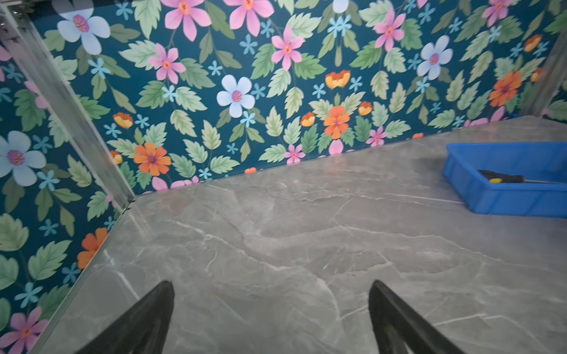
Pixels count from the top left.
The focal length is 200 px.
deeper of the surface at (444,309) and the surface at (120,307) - the surface at (120,307)
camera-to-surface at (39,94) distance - 36 centimetres
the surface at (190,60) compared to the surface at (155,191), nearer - the surface at (190,60)
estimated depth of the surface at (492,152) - 40 centimetres
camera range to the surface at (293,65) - 45 centimetres
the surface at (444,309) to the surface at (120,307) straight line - 43 centimetres
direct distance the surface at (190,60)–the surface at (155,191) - 32 centimetres
